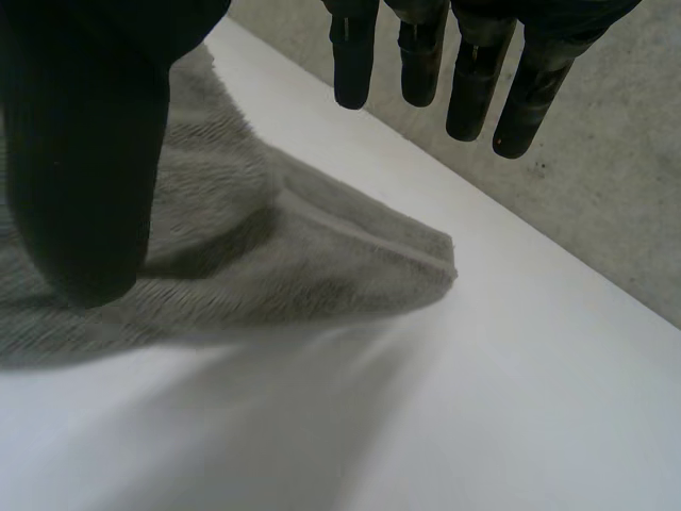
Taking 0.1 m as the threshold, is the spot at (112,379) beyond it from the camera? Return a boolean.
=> True
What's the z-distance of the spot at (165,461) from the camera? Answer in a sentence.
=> The spot at (165,461) lies at roughly 0.150 m from the camera.
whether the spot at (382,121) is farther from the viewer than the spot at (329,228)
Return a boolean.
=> True
